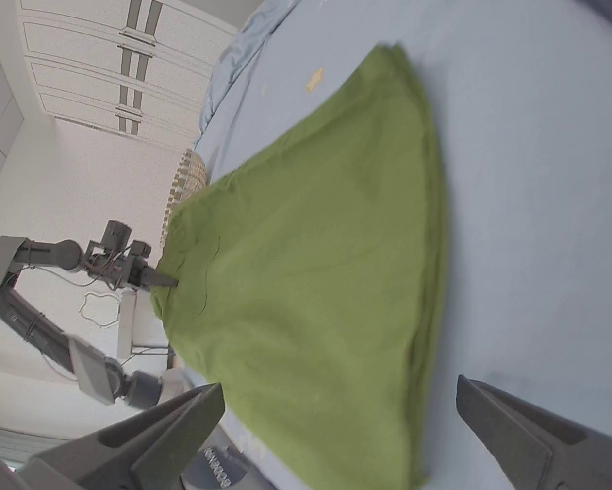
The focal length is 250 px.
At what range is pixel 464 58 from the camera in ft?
0.378

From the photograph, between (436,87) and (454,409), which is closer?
(454,409)

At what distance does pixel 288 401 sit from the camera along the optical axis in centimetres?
14.5

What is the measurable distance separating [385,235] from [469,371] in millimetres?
75

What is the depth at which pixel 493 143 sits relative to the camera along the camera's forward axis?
9.6 centimetres

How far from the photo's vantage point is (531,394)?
60 millimetres

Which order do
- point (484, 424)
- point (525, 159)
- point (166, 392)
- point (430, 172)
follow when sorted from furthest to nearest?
point (166, 392) → point (430, 172) → point (525, 159) → point (484, 424)

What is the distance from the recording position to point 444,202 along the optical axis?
0.111 m

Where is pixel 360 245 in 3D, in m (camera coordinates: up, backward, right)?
(0.000, -0.136, 0.030)

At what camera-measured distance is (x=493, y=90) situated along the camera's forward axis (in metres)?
0.098

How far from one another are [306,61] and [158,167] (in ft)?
9.441

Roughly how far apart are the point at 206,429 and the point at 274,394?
93 millimetres

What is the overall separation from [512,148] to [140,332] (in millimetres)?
3760

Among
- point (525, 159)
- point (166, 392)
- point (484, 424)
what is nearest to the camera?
point (484, 424)

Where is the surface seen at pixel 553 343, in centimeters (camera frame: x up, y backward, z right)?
(-3.4, -6.0, 8.8)

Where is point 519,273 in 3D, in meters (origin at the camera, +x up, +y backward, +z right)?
(-0.010, -0.077, 0.083)

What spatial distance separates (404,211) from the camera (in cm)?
11.8

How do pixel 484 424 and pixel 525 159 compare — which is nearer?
pixel 484 424

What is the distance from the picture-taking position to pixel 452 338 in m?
0.094

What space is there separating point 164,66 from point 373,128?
186.6 cm

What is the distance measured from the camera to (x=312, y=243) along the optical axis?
171mm

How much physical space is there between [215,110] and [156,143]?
1645 mm

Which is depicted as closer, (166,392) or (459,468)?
(459,468)
